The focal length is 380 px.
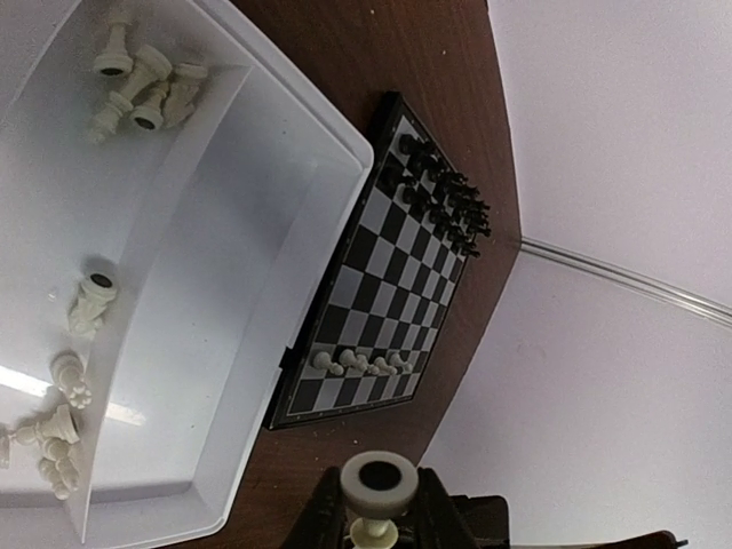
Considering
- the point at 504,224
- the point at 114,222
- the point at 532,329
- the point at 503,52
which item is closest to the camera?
the point at 114,222

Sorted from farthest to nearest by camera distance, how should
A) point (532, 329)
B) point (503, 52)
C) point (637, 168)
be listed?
point (532, 329)
point (637, 168)
point (503, 52)

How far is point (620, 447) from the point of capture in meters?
0.662

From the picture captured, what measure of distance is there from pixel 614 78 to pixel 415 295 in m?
0.402

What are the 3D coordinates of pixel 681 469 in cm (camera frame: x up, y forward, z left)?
(-39.5, 58.5, -65.5)

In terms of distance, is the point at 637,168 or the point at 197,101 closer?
the point at 197,101

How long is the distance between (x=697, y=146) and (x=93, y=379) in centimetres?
70.2

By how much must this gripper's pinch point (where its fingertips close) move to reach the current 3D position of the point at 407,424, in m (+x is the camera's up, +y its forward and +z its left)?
(-0.171, 0.501, -0.048)

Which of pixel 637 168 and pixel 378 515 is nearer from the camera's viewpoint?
pixel 378 515

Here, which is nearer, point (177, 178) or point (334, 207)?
point (177, 178)

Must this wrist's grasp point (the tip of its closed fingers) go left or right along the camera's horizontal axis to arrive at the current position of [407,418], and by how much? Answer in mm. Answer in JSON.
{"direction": "right", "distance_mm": 47}

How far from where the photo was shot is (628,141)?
1.571 feet

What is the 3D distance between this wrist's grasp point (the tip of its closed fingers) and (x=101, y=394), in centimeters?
13.7

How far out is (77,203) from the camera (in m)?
0.130

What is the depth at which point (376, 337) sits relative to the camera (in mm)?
368

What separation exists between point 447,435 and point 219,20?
2.765 feet

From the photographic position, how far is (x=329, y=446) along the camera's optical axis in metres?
0.400

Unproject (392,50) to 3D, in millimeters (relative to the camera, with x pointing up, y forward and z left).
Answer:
(190, 272, -13)

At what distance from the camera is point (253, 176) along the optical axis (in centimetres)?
20.9

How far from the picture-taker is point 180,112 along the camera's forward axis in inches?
5.94

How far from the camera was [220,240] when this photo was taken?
0.205m

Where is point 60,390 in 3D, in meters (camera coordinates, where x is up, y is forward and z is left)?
(-0.052, 0.141, 0.156)

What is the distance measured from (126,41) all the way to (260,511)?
1.274 ft

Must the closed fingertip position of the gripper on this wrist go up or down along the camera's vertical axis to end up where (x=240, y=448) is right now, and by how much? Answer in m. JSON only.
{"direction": "down", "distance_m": 0.052}

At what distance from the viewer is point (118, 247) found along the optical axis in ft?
0.504

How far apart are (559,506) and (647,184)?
25.72 inches

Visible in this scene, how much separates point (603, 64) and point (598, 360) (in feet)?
2.040
